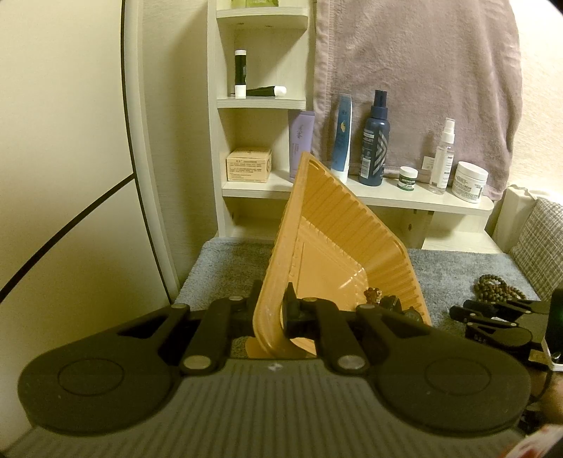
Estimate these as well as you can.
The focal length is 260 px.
Is the small tan box at column 247, row 164 too wide for gripper fingers that max out at 0.1 m?
no
To put the orange plastic tray at column 333, row 248 at the mauve towel at column 444, row 59, which way in the frame must it move? Answer with up or down.
up
left or right: which way should the mauve towel at column 444, row 59 move to be centred horizontally in the shot?
left
Relative to the orange plastic tray at column 333, row 248, tell me if the mauve towel at column 444, row 59 is right or left in the image.
right
relative to the small tan box at column 247, row 164, is the orange plastic tray at column 333, row 248 down or up in the photo
down
in the frame, does the small tan box at column 247, row 164 sit left or right of the orange plastic tray at column 333, row 248?
left
